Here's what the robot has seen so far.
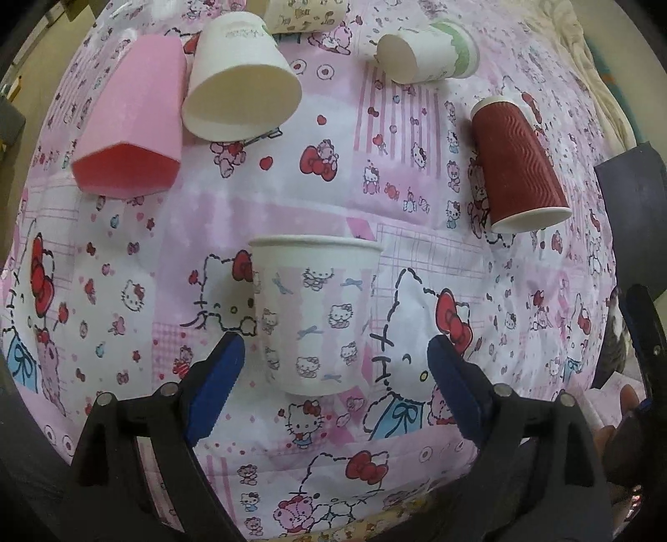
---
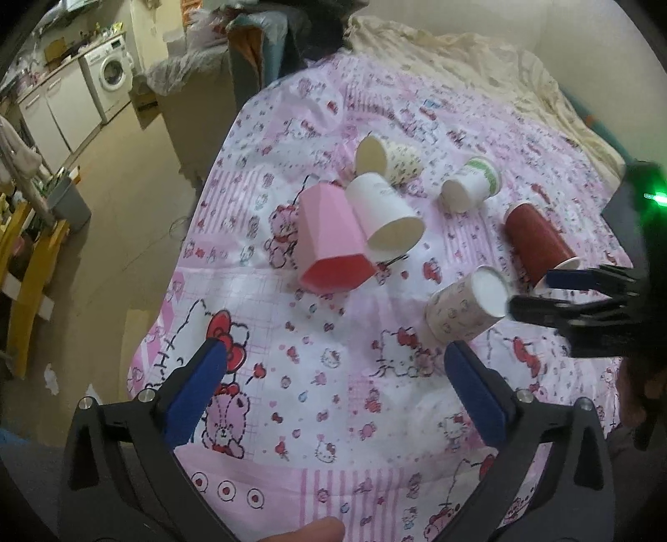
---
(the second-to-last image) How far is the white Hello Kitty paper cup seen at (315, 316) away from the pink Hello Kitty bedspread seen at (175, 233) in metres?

0.11 meters

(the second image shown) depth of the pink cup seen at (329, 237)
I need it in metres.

0.21 meters

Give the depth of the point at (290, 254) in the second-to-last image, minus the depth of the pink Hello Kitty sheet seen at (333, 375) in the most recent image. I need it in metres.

-0.11 meters

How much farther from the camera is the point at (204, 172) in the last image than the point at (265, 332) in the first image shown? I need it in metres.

0.70 meters

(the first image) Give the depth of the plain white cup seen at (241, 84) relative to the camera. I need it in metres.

0.10 meters

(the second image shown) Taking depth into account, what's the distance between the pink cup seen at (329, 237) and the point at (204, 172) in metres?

0.83 meters

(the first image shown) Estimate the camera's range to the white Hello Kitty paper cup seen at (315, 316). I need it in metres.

0.10 meters

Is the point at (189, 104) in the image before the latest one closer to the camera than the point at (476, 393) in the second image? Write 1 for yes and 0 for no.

0

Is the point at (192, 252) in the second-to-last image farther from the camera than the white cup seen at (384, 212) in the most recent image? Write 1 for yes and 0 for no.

0

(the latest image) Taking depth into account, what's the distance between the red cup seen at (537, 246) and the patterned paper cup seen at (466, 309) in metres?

0.18 meters

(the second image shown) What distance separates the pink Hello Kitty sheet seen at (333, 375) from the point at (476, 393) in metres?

0.15 meters

